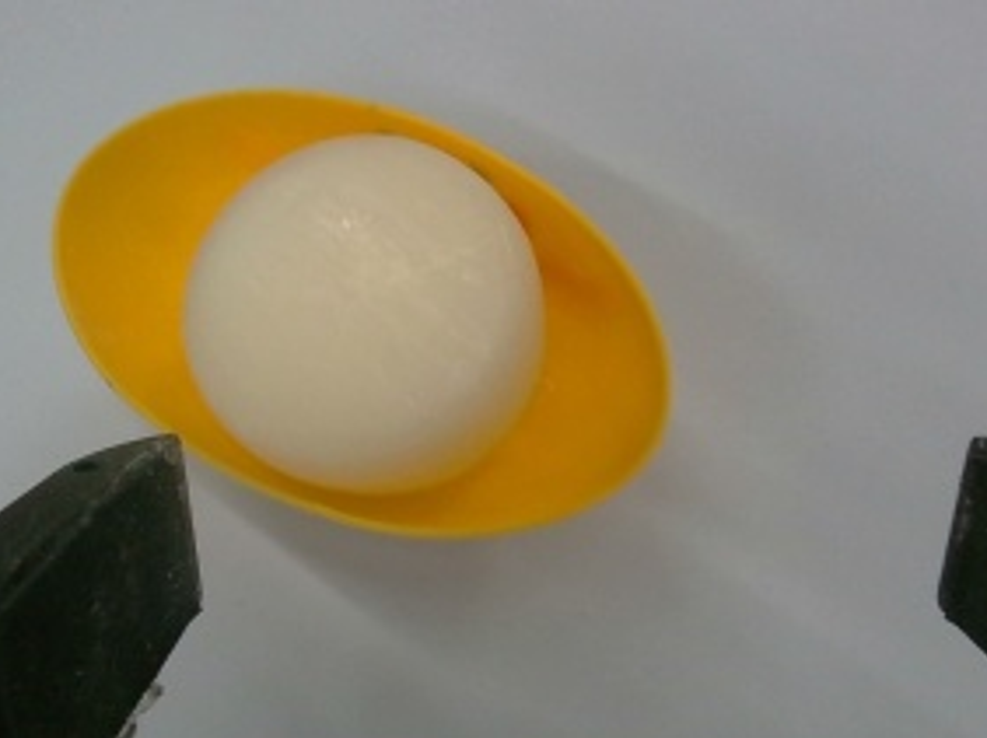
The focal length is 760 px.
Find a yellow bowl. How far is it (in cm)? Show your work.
Position in the image: (148, 190)
Edges: (64, 194), (659, 432)
Size in pixels = √((659 − 64)² + (432 − 194)²) = 641 px
Actual size ≈ 12.9 cm
Distance from the camera = focal length × actual size ÷ size in pixels = 760 × 12.9 ÷ 641 = 15.3 cm
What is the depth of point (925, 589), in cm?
16.1
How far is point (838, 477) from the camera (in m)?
0.169
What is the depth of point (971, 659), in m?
0.157
